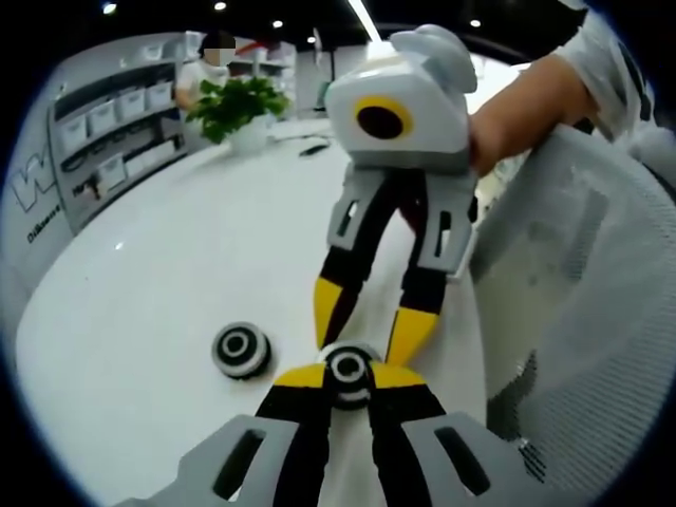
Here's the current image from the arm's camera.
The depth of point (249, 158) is 60 cm.
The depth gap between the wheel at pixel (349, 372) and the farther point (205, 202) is 25 cm.
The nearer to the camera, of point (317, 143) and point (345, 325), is point (345, 325).
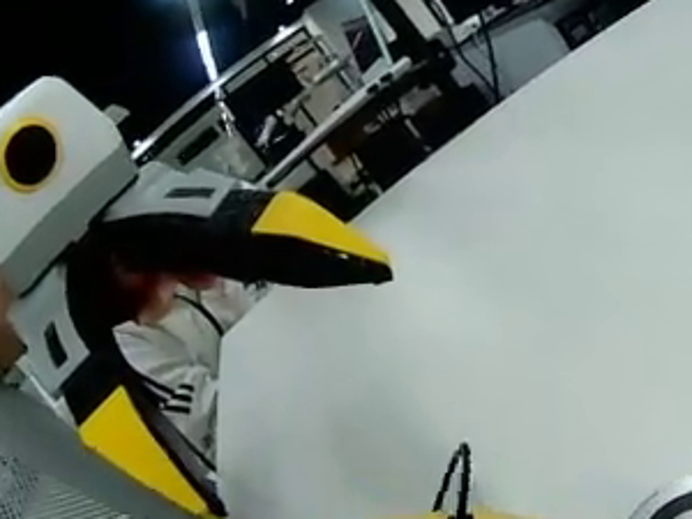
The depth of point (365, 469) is 21 cm.
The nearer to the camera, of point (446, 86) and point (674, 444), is point (674, 444).
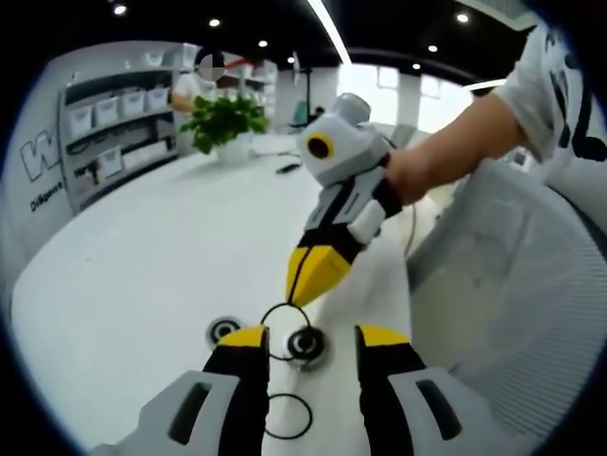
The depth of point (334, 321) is 19 cm.
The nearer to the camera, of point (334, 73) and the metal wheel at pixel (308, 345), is the metal wheel at pixel (308, 345).
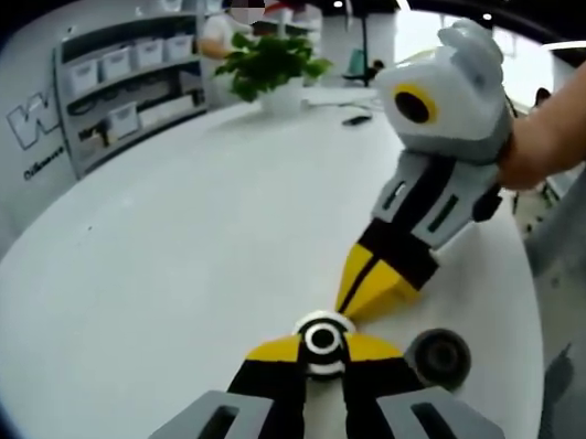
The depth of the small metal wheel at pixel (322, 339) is 12 cm.
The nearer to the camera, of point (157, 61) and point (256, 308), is point (256, 308).
